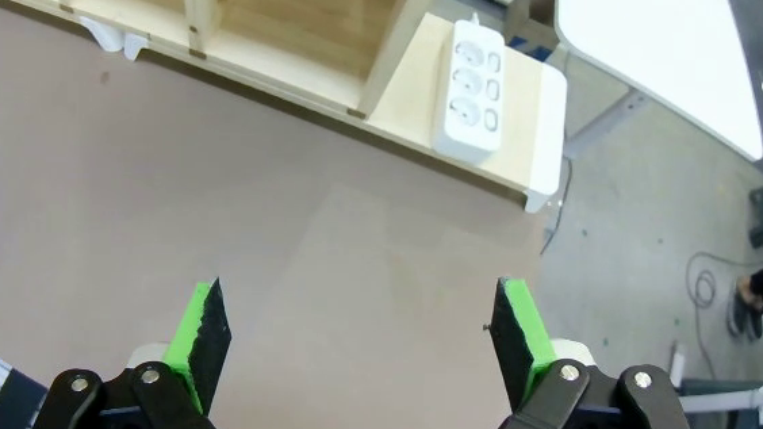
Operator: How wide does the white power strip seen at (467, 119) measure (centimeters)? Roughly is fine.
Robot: 8 centimetres
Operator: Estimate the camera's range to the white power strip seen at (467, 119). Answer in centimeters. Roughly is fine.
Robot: 52 centimetres
